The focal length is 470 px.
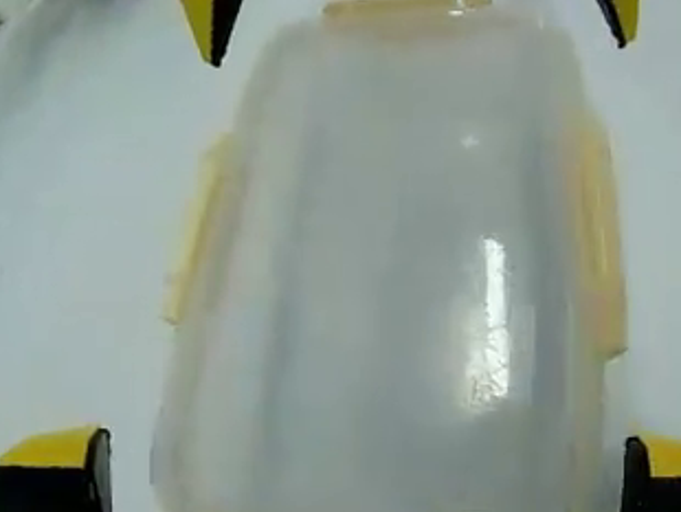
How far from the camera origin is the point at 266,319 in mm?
196

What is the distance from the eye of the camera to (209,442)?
0.181m

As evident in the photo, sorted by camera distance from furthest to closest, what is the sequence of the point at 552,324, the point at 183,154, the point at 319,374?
1. the point at 183,154
2. the point at 319,374
3. the point at 552,324

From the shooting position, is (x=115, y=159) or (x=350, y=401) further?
(x=115, y=159)

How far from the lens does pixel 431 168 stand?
0.201 meters

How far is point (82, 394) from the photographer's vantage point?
8.27 inches

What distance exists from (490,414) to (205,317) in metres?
0.129

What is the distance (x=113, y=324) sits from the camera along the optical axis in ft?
0.726

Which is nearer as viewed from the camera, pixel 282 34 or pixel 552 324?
pixel 552 324

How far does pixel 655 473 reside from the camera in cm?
7.5

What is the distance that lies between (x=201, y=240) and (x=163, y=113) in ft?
0.358

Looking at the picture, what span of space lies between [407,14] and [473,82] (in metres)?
0.072

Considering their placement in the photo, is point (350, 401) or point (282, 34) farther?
point (282, 34)

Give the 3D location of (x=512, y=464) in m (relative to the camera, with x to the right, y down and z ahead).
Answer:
(0.060, 0.075, 0.145)

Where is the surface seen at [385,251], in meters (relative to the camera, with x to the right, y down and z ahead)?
(0.019, -0.002, 0.192)

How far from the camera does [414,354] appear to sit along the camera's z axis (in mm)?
172

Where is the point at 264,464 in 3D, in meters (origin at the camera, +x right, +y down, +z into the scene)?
(-0.031, 0.083, 0.171)

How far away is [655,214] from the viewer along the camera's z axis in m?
0.161

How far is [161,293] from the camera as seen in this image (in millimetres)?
219

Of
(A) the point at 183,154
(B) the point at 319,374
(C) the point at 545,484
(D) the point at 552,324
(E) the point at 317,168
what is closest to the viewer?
(C) the point at 545,484

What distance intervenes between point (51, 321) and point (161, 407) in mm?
103

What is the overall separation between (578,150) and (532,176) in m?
0.026

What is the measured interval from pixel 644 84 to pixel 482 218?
0.116 metres
